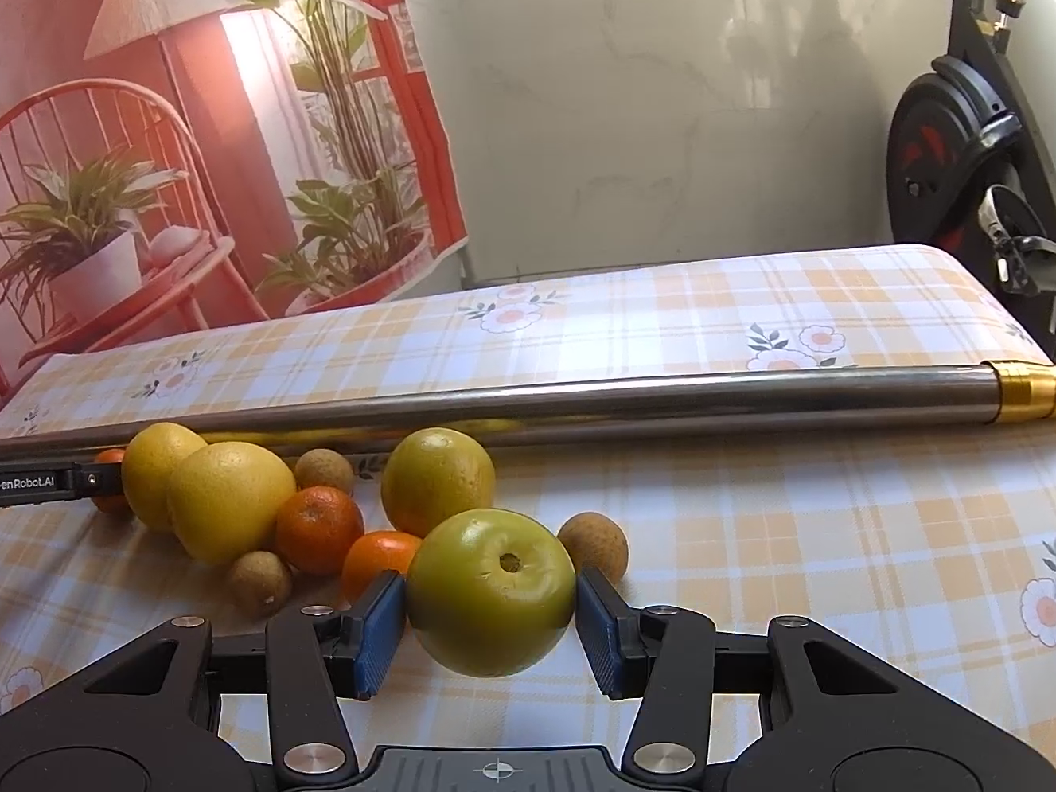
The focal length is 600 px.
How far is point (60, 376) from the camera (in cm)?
51.3
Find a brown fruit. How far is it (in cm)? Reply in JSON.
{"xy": [329, 468], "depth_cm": 26.4}
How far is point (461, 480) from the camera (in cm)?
22.1
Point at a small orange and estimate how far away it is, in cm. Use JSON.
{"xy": [317, 522], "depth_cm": 23.0}
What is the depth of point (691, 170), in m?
1.16
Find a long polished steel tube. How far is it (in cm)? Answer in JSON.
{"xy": [860, 396], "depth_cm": 21.9}
